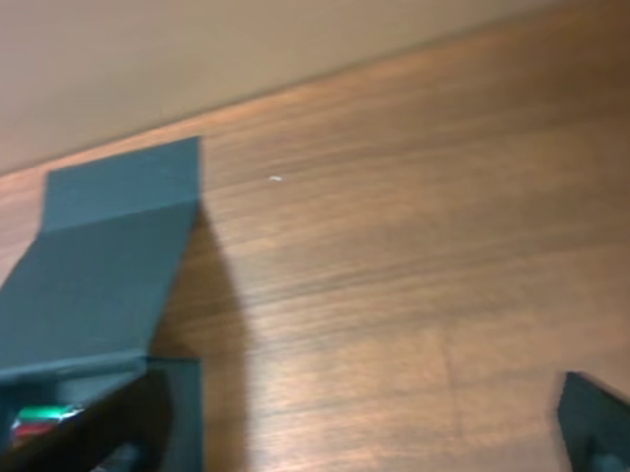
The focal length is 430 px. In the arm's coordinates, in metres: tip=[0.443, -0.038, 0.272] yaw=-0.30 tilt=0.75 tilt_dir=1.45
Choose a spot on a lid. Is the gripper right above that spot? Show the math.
Lid: at (71, 315)
Spot straight below the gripper: (419, 377)
Error right in the picture ≈ -0.302 m
Error up in the picture ≈ 0.048 m
Picture right, in the arm's axes = (cos(yaw), sin(yaw)) = (cos(-0.30), sin(-0.30)) = (0.955, -0.296)
Picture up, in the arm's axes = (-sin(yaw), cos(yaw)) = (0.296, 0.955)
Move = error right × picture right + error up × picture up = -0.302 × (0.955, -0.296) + 0.048 × (0.296, 0.955) = (-0.274, 0.135) m
Goal = tip + move = (0.443, -0.038) + (-0.274, 0.135) = (0.169, 0.097) m
Length of the move = √((-0.274)² + 0.135²) = 0.305 m
Lined up (within 0.02 m)? 0.305 ≥ 0.02, so no
